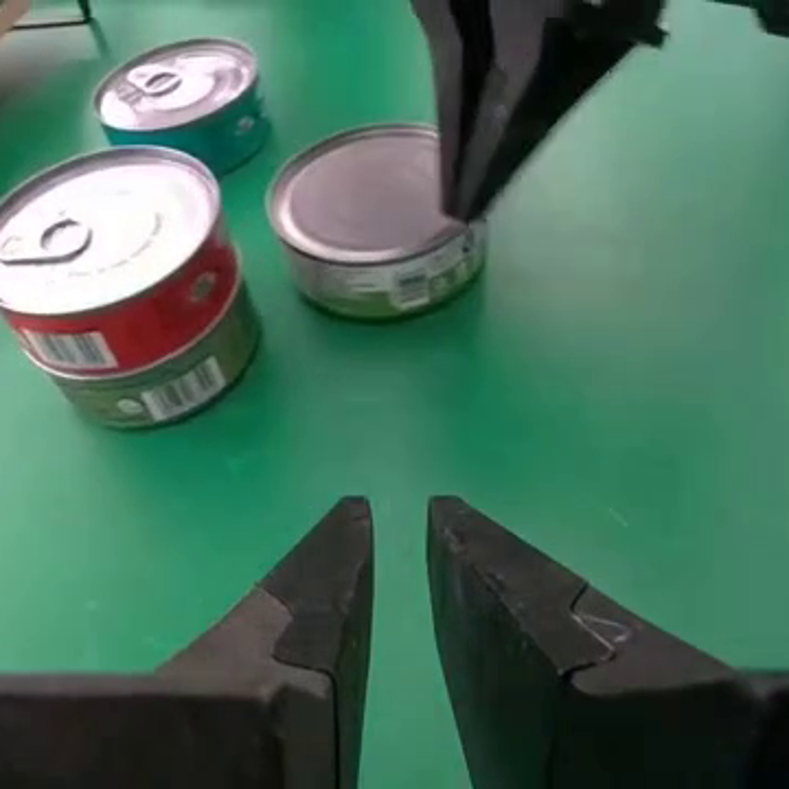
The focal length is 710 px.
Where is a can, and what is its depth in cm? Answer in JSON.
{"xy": [384, 255], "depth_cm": 25.6}
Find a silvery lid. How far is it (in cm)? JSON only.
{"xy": [193, 75], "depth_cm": 35.6}
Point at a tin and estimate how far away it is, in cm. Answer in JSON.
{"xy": [101, 255], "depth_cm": 23.2}
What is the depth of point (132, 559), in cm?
23.0
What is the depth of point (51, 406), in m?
0.276
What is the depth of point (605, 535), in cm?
20.8
